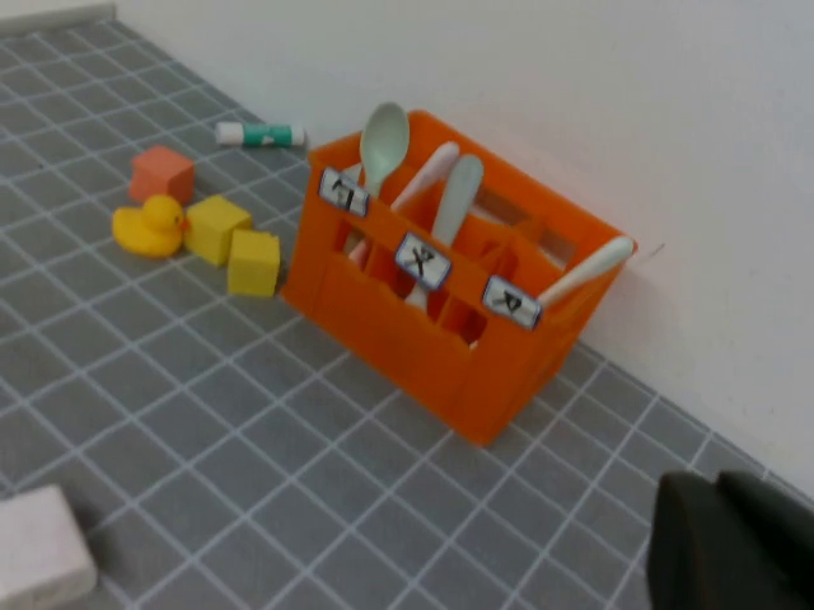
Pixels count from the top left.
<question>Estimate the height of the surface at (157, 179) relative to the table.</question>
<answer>Relative to the table, the height of the surface at (157, 179) is 2.7 centimeters.</answer>
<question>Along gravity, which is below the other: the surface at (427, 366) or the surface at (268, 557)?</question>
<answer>Of the surface at (427, 366) and the surface at (268, 557), the surface at (268, 557) is lower.</answer>
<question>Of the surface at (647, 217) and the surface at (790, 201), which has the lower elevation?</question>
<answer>The one that's lower is the surface at (647, 217).</answer>
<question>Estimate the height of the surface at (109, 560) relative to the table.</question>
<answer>Relative to the table, the height of the surface at (109, 560) is 0.0 centimeters.</answer>
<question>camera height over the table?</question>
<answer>The lens's height over the table is 40.3 centimeters.</answer>
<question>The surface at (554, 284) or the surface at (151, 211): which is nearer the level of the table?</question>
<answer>The one that's lower is the surface at (151, 211).</answer>
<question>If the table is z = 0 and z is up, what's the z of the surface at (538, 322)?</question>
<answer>The surface at (538, 322) is 12.4 centimeters above the table.</answer>
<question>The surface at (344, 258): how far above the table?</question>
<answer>Measured up from the table, the surface at (344, 258) is at 6.9 centimeters.</answer>
